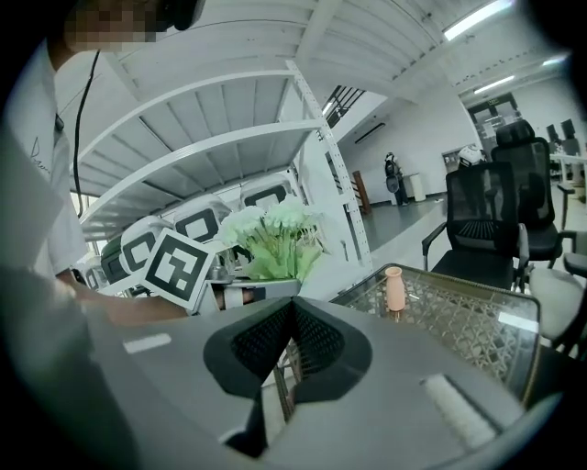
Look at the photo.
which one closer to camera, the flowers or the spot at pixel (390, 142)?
flowers
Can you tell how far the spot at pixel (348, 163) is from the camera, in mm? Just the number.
4453
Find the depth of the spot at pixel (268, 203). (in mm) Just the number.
727
